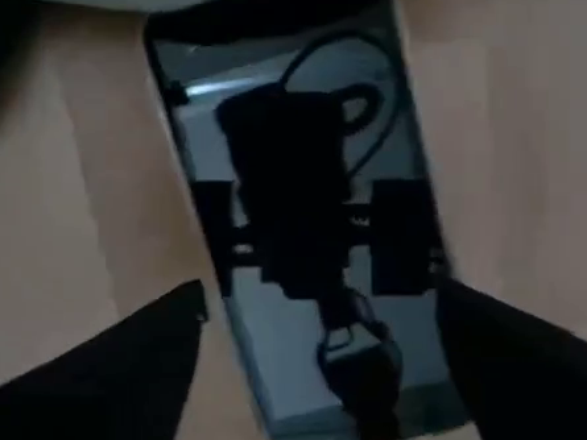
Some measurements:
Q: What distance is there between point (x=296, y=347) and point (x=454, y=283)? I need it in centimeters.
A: around 6.5cm
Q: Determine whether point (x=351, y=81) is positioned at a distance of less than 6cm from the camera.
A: no
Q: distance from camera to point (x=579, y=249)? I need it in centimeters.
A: around 15.0cm
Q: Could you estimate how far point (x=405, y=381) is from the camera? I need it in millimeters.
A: around 153mm
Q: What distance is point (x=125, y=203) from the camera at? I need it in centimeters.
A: around 14.0cm
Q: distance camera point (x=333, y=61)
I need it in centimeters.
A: around 13.1cm
